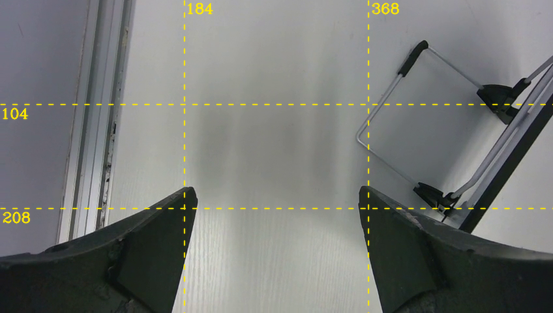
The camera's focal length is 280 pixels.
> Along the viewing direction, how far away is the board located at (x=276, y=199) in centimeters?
31.5cm
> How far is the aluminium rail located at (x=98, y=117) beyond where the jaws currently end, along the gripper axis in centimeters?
14.1cm
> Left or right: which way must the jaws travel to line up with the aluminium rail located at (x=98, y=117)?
left
